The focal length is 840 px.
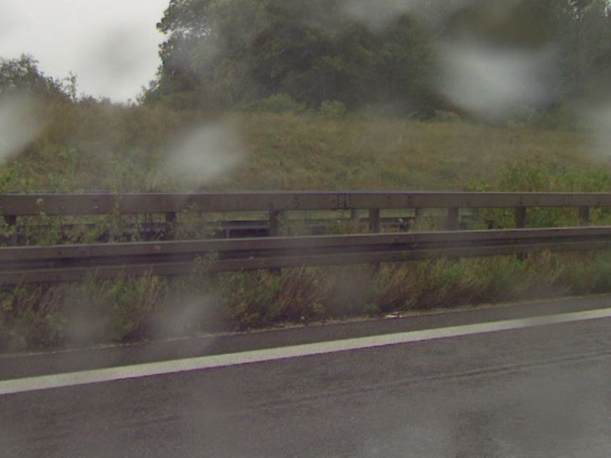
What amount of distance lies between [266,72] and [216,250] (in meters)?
60.7

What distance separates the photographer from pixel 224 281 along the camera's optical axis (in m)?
8.01

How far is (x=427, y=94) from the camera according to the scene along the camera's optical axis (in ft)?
235

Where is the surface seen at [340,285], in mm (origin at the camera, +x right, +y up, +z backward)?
(347, -580, -9291)

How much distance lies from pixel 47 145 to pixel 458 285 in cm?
2835

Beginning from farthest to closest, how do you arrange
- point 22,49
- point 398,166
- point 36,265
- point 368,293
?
point 22,49 > point 398,166 > point 368,293 > point 36,265

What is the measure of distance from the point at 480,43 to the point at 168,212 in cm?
7537

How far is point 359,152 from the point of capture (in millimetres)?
47049

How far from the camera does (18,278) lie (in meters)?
6.71

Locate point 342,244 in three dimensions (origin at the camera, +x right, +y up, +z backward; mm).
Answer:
(362, -147, -9054)

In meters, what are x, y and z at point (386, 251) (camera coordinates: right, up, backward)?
(0.85, -0.22, -9.46)

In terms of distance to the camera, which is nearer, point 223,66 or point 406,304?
point 406,304

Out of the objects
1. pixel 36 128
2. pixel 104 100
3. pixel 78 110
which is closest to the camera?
pixel 36 128

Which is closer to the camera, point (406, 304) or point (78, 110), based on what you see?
point (406, 304)

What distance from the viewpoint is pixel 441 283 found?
9.71 metres

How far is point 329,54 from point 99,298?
5535cm

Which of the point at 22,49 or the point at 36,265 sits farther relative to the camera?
the point at 22,49

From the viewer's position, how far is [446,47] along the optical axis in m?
74.9

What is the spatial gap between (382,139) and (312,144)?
5753 mm

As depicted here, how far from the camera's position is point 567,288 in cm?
1115

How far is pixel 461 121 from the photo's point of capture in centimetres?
5848

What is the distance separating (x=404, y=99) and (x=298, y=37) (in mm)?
12697

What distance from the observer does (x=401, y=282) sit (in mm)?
9463
